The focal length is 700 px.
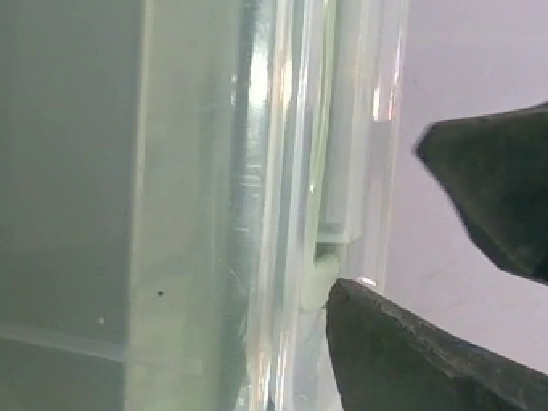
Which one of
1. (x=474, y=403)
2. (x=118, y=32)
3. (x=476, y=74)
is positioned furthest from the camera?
(x=476, y=74)

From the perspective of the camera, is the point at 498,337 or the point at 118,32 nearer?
the point at 118,32

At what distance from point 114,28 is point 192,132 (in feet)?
0.09

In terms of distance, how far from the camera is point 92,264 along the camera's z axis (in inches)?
5.17

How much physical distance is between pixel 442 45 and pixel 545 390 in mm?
859

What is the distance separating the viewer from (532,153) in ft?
0.86

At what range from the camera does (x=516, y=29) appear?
878 mm

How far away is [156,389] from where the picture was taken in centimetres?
13.8

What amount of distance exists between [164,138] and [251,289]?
43 millimetres

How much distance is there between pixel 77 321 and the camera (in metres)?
0.13

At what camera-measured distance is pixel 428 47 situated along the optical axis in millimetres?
910

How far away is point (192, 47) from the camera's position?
0.14m

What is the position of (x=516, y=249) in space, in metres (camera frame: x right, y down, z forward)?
(0.084, 0.016, 0.266)

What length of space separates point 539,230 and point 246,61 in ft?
0.52

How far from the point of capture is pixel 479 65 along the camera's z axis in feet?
2.94

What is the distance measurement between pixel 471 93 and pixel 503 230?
67.3 centimetres

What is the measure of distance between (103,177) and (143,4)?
0.03 m

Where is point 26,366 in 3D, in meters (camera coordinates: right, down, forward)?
(-0.050, 0.033, 0.136)

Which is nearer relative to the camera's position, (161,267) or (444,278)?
(161,267)

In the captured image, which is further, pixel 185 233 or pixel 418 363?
pixel 185 233

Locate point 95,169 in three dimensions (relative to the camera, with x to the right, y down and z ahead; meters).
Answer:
(-0.034, -0.007, 0.130)

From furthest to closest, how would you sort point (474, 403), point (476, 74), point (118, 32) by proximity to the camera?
point (476, 74) > point (118, 32) > point (474, 403)

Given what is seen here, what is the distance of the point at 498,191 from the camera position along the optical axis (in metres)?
0.26
